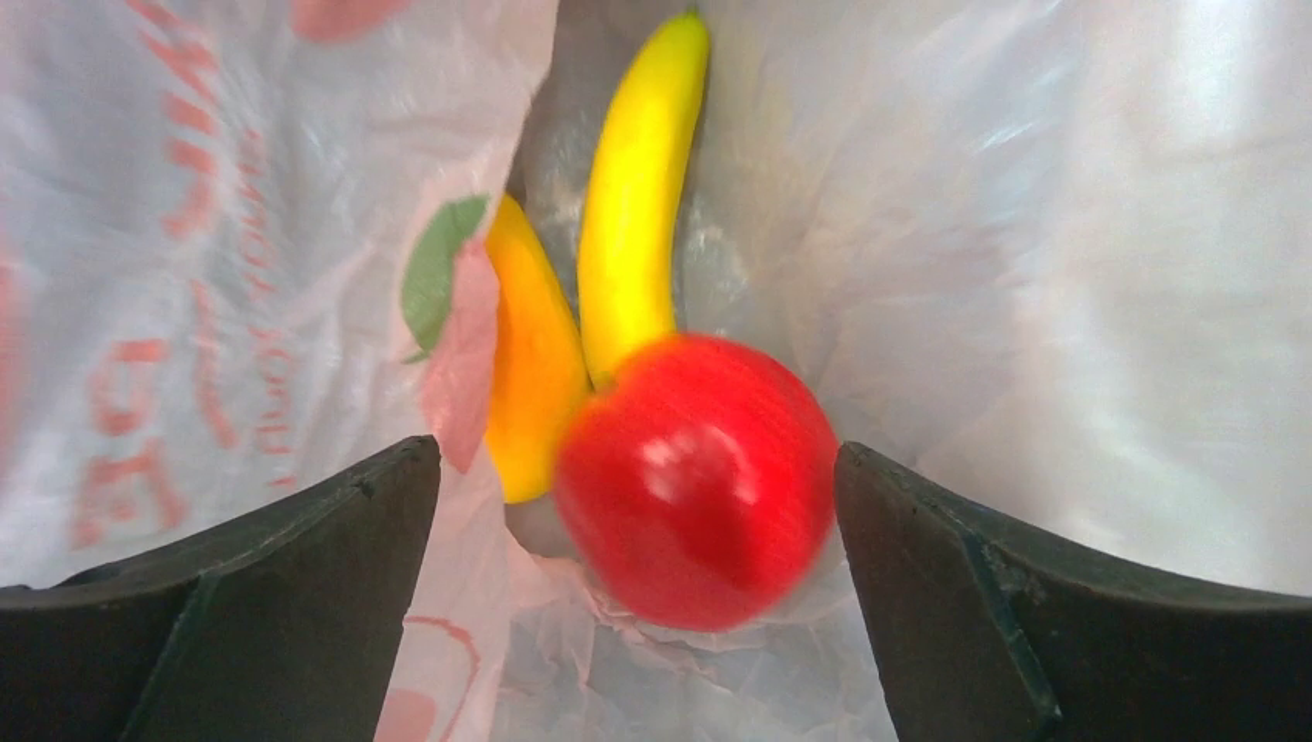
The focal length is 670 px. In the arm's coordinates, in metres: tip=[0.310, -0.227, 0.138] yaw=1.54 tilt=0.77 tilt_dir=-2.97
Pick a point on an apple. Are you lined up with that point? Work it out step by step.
Apple: at (698, 447)
Going straight down, the gripper lands at: (648, 439)
Error right in the image: about 0.013 m
Error up in the image: about -0.002 m
Image right, in the arm's axes = (cos(yaw), sin(yaw)) = (cos(1.54), sin(1.54)) = (0.031, 1.000)
Image up, in the arm's axes = (-sin(yaw), cos(yaw)) = (-1.000, 0.031)
Move = error right * image right + error up * image up = 0.013 * (0.031, 1.000) + (-0.002) * (-1.000, 0.031) = (0.002, 0.013) m
Target = tip + move = (0.310, -0.227) + (0.002, 0.013) = (0.312, -0.214) m
Length of the move = sqrt(0.002^2 + 0.013^2) = 0.013 m
Lined up (within 0.02 m)? 0.013 < 0.02, so yes
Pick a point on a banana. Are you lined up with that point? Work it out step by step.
Banana: at (639, 163)
Going straight down, the gripper lands at: (648, 439)
Error right in the image: about -0.009 m
Error up in the image: about 0.074 m
Image right, in the arm's axes = (cos(yaw), sin(yaw)) = (cos(1.54), sin(1.54)) = (0.031, 1.000)
Image up, in the arm's axes = (-sin(yaw), cos(yaw)) = (-1.000, 0.031)
Move = error right * image right + error up * image up = -0.009 * (0.031, 1.000) + 0.074 * (-1.000, 0.031) = (-0.074, -0.007) m
Target = tip + move = (0.310, -0.227) + (-0.074, -0.007) = (0.236, -0.234) m
Length of the move = sqrt((-0.074)^2 + (-0.007)^2) = 0.074 m
Lined up (within 0.02 m)? 0.074 >= 0.02, so no
